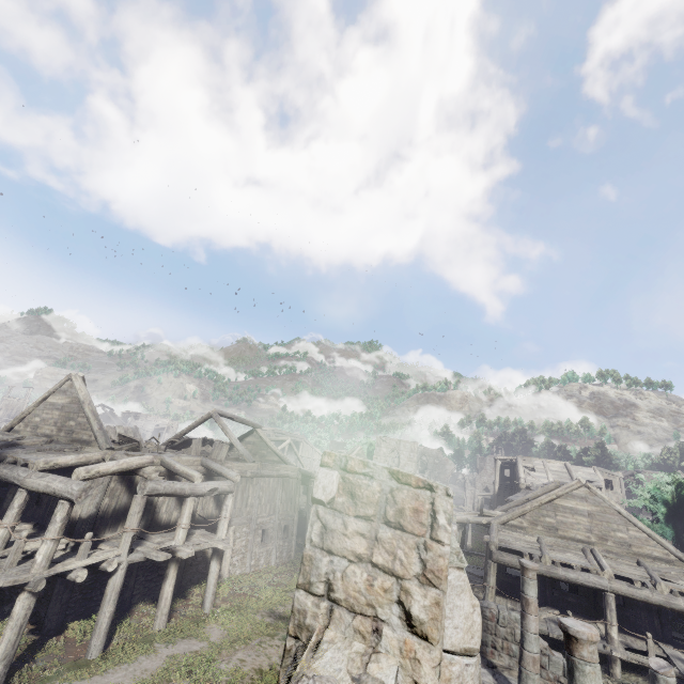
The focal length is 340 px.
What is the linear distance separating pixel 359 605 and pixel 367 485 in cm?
94

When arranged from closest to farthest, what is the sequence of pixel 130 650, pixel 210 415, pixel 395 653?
pixel 395 653 → pixel 130 650 → pixel 210 415

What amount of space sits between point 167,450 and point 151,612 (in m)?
12.5

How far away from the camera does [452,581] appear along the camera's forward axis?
3020 mm

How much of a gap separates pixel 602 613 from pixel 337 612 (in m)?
19.9

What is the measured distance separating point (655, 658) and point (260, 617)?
13.6 metres

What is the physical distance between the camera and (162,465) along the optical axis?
1503 centimetres

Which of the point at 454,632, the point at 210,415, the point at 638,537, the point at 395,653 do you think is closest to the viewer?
the point at 395,653

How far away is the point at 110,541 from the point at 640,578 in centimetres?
2148

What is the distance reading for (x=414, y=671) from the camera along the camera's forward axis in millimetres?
2643

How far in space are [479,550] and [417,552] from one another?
149 feet

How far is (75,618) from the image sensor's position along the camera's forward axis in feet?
38.6

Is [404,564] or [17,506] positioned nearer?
[404,564]

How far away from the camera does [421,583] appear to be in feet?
9.29

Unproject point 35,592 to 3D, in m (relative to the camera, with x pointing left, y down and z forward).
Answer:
(8.25, 6.75, 9.21)

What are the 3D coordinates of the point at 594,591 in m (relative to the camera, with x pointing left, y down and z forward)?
(-11.80, 11.65, 15.96)

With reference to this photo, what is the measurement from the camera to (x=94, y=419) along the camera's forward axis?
575 inches

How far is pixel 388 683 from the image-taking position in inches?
99.6

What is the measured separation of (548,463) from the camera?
3706cm

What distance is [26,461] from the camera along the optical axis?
11914mm

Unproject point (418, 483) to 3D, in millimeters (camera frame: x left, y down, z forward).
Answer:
(-693, 1285, 3104)

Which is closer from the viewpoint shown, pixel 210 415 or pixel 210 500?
pixel 210 500

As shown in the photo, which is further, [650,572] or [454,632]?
[650,572]
